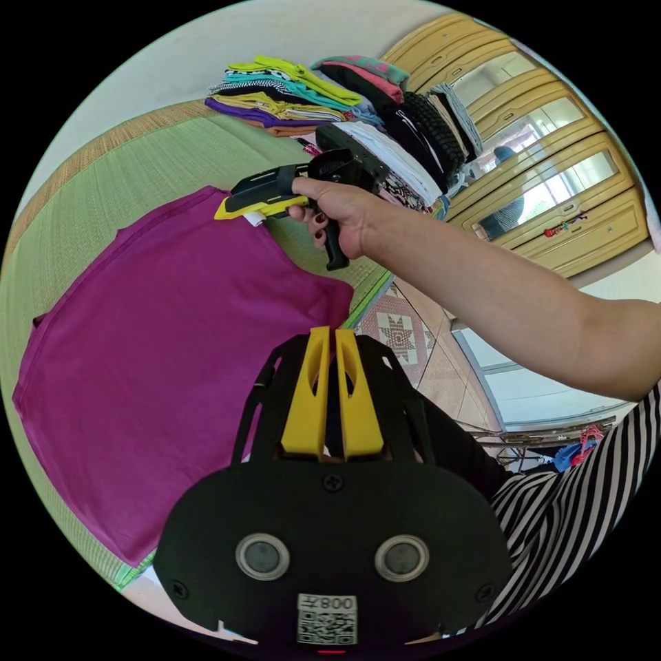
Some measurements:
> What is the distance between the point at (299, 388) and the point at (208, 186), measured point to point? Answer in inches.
15.1 inches
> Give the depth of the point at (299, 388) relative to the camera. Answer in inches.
3.3 inches
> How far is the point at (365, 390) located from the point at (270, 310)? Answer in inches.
8.1 inches
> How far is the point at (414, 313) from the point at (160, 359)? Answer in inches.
61.4 inches
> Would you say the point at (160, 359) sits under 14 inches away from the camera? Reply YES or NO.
YES
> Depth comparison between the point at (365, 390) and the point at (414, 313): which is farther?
the point at (414, 313)
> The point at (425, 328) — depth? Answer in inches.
59.1 inches
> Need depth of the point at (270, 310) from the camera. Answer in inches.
9.9 inches
